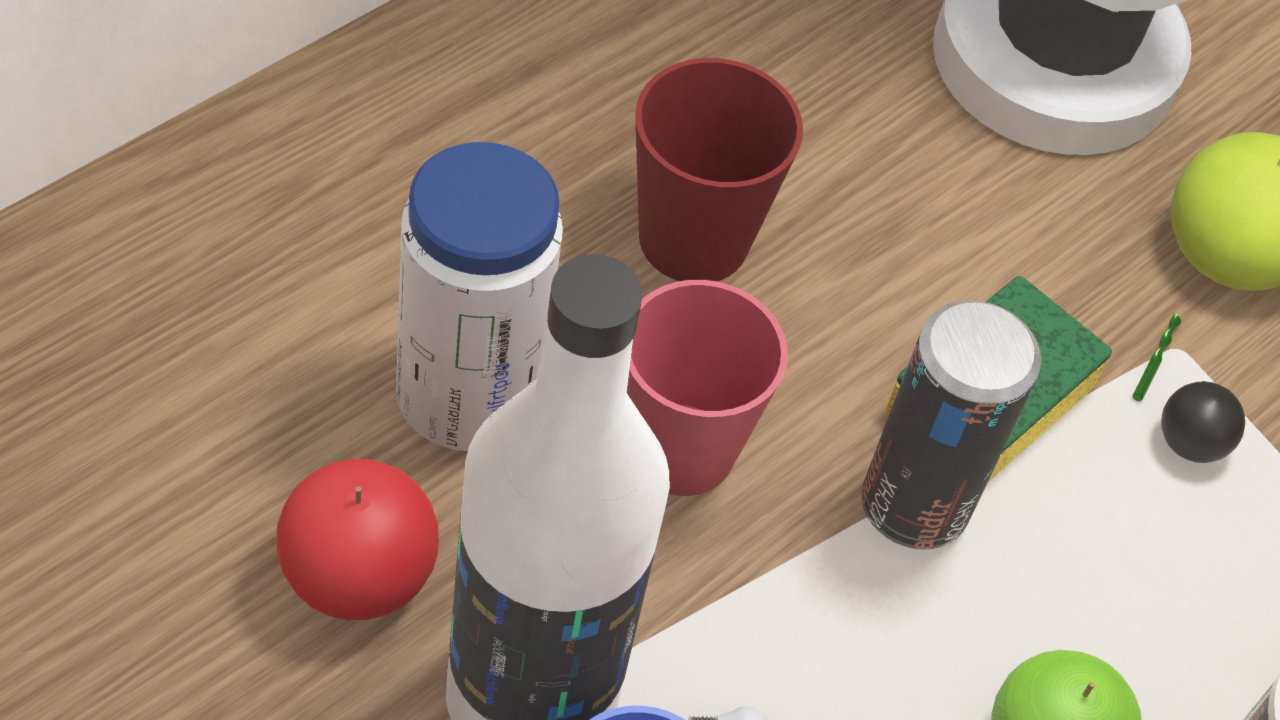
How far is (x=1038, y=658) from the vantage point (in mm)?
926

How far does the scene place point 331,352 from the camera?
40.65 inches

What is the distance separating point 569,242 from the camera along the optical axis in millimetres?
1087

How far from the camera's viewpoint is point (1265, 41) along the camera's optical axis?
1.23 m

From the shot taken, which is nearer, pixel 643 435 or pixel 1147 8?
pixel 643 435

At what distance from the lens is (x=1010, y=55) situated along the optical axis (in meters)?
1.15

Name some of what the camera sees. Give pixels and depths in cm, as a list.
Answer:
- ball (1203, 422): 102.3 cm
- jar (473, 286): 89.8 cm

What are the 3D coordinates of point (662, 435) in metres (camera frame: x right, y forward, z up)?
(0.010, 0.959, -0.034)

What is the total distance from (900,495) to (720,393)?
4.05 inches

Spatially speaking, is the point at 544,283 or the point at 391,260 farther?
the point at 391,260

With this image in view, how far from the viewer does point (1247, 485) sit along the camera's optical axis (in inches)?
41.26

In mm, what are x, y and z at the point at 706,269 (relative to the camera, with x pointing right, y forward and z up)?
(33, 1068, 45)

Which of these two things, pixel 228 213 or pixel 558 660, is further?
pixel 228 213

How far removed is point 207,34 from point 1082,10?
17.64 inches

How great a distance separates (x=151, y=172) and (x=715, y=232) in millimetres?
290

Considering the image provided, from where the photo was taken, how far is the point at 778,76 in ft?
3.83

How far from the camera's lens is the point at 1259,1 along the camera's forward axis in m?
1.24

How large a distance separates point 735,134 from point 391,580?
11.93 inches
